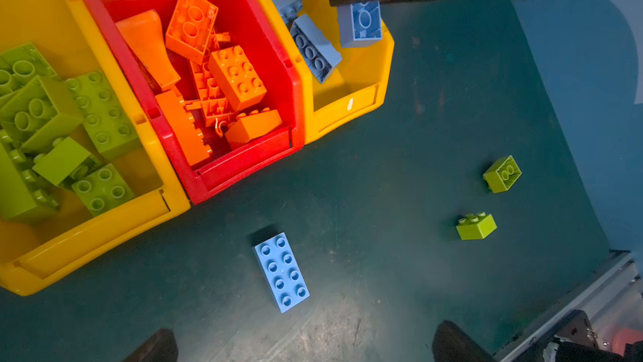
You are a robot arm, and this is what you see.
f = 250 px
> To get to the yellow bin at pixel <14, 2>, what vertical direction in the photo does the blue brick at pixel <274, 253> need to move in?
up
> On the image's horizontal axis, does the lime green lego at pixel <107, 125> fall left or right of the blue brick at pixel <274, 253>?
left
> Find the yellow bin at pixel <14, 2> in the image. Is the blue brick at pixel <274, 253> to the right or left of it?
right
> With the blue brick at pixel <274, 253> as the reference, is the lime green lego at pixel <107, 125> down or up on screen?
up
